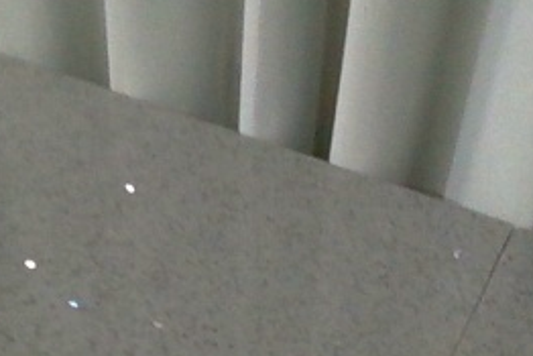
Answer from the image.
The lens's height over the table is 13.4 in.
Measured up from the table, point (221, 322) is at 0.0 in.
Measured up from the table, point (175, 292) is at 0.0 in.
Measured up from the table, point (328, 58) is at 2.7 in.
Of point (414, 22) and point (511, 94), point (414, 22) is higher.
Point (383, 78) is 2.9 in above the table.
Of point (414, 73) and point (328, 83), point (414, 73) is higher.
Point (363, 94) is 2.3 in above the table.
